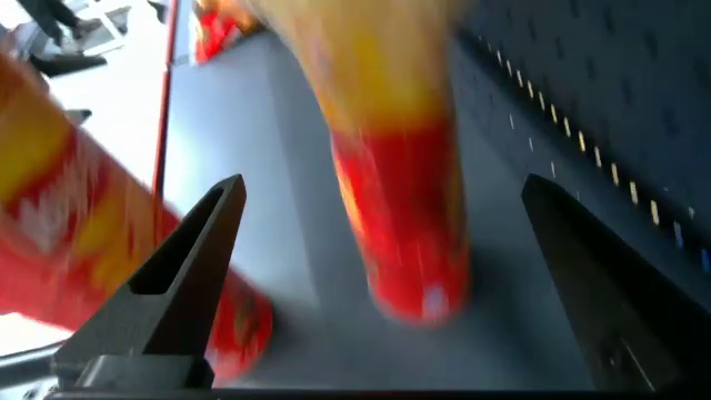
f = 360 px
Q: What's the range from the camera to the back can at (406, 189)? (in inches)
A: ~5.3 in
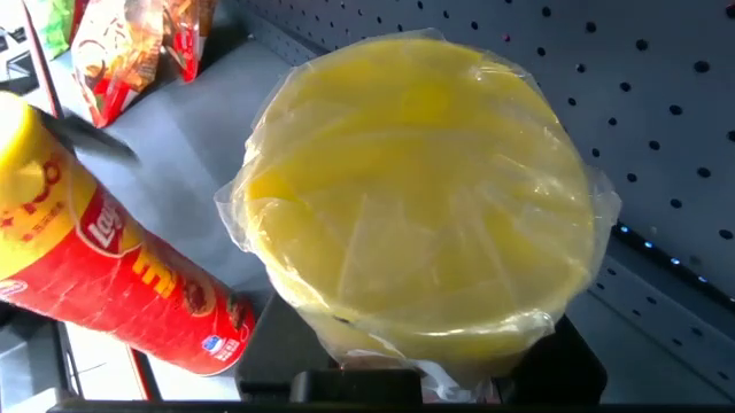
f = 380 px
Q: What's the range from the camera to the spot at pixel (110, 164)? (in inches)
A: ~17.5 in
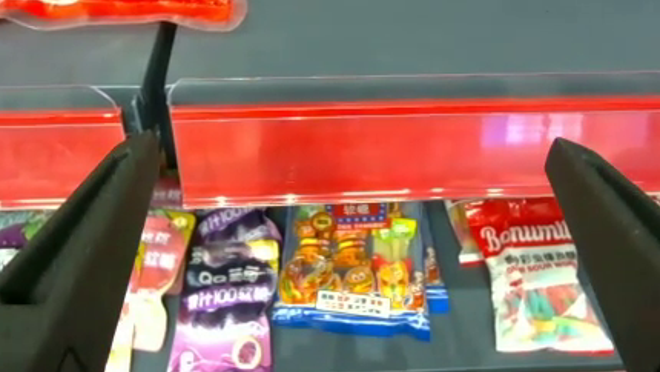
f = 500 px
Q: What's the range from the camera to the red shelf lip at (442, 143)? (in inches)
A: ~7.0 in
